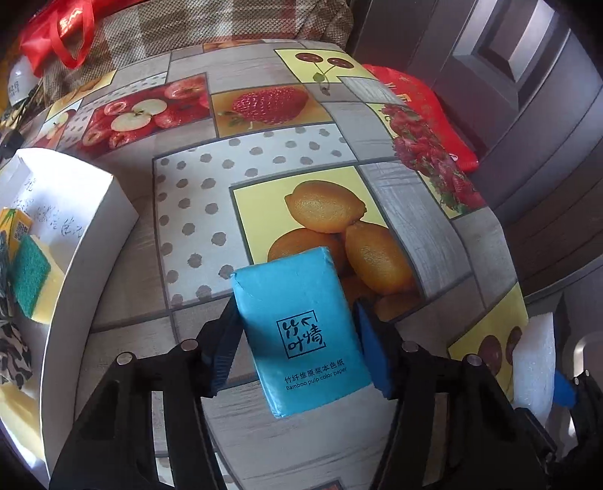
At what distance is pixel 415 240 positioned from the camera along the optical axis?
15.4 centimetres

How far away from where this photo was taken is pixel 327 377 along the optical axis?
0.090 m

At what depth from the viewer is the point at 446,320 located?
13.4cm

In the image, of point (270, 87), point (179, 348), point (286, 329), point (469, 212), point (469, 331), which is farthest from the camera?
point (270, 87)

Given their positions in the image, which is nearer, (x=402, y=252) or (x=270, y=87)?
(x=402, y=252)

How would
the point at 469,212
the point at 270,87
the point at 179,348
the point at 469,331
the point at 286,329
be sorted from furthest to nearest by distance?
the point at 270,87, the point at 469,212, the point at 469,331, the point at 286,329, the point at 179,348

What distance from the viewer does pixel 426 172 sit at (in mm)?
185

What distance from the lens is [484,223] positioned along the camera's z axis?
0.169 meters

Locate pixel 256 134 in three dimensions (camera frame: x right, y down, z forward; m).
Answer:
(-0.035, -0.092, 0.173)

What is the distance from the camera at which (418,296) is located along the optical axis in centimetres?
13.8

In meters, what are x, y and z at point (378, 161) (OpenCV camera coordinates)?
(0.068, -0.072, 0.180)

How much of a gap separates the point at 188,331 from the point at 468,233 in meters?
0.222

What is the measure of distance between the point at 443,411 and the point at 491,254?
142 mm

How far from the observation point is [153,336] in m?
0.107

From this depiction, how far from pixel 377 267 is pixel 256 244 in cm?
7.7

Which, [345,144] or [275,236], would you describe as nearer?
[275,236]

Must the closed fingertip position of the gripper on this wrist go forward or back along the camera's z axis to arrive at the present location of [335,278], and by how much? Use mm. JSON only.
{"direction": "back", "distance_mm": 22}

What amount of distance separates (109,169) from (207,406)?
7.69 inches

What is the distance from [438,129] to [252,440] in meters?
0.581

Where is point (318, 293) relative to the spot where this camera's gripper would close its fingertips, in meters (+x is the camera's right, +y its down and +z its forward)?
(0.009, -0.014, -0.027)

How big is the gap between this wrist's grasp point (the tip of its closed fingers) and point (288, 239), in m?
0.042

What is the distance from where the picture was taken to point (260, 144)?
17.0 centimetres

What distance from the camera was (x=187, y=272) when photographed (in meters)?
0.126

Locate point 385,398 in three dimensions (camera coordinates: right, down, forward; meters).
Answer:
(0.052, 0.090, 0.110)

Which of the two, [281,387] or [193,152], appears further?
[193,152]

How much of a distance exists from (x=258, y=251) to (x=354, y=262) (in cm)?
5.9

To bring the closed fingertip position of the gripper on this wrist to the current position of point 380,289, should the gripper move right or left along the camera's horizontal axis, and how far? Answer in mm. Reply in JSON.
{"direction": "right", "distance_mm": 52}
